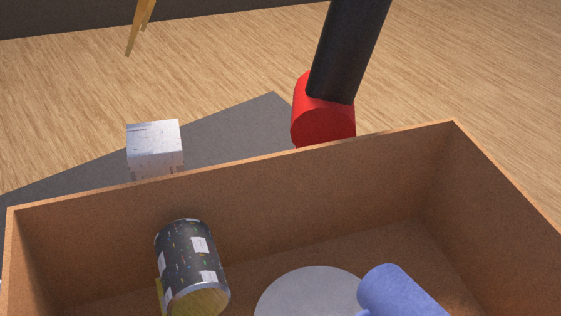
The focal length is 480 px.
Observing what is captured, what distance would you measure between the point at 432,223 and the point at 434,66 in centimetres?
208.6

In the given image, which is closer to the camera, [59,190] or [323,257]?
[323,257]

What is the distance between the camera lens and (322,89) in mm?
728

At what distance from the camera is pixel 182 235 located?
587 mm

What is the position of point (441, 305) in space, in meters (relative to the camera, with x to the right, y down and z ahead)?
(0.242, 0.221, 0.727)

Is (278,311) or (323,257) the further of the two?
(323,257)

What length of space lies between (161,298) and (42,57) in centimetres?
238.8

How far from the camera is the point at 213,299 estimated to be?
1.820 ft

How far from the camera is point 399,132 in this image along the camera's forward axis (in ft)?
2.240

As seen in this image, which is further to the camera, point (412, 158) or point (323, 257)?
point (323, 257)

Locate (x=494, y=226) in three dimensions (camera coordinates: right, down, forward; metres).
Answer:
(0.293, 0.093, 0.662)

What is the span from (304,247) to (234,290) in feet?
0.447

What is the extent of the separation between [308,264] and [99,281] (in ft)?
1.025

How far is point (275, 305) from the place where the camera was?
687 mm

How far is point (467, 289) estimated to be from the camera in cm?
74.9

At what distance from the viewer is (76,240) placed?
0.612 meters

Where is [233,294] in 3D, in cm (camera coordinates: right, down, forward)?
(-7.0, 20.5, 72.5)

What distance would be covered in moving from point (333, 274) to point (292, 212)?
4.30 inches

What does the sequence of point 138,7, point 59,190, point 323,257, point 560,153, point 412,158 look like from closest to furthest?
point 138,7
point 412,158
point 323,257
point 59,190
point 560,153

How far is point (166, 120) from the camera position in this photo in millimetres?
684

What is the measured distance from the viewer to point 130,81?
247.0 cm

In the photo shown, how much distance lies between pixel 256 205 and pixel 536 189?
68.61 inches

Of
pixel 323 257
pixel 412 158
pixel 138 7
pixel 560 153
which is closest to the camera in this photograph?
pixel 138 7
